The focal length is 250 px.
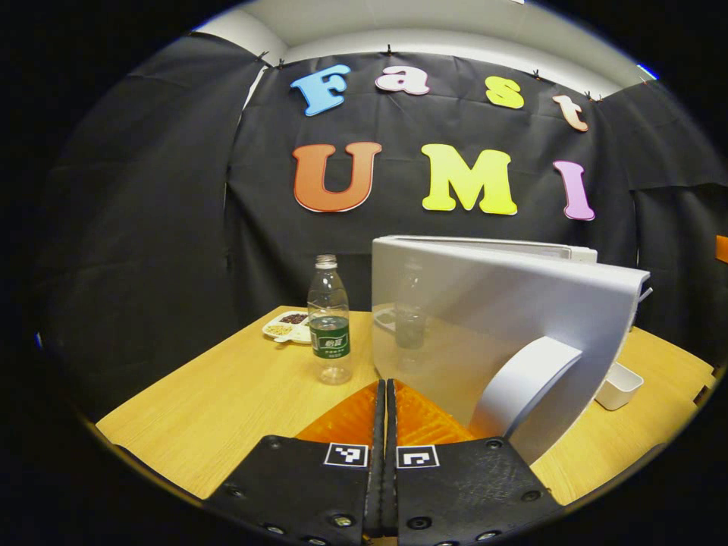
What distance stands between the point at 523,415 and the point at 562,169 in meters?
1.002

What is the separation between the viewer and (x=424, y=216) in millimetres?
727

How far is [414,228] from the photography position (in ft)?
2.403

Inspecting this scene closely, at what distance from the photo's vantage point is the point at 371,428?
90mm

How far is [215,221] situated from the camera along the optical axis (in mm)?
682

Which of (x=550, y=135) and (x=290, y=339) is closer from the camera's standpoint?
(x=290, y=339)

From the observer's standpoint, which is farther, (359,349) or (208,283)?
(208,283)

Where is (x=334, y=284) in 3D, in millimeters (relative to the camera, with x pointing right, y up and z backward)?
(-39, -18, -323)

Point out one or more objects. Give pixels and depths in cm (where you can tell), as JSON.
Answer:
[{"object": "bottle", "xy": [329, 322], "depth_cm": 32.2}, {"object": "handle", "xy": [524, 387]}, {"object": "microwave door", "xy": [489, 304]}]

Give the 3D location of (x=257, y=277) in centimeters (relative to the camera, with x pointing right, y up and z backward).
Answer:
(-36.3, -1.5, -76.8)

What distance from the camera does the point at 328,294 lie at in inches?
12.62

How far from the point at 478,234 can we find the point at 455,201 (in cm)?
14.4

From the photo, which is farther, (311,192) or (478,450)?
(311,192)

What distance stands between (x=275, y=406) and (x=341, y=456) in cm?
27.5

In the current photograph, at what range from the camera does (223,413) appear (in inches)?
9.18

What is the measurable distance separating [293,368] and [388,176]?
2.196 feet

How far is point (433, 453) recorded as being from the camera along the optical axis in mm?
60

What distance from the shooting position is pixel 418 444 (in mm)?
74
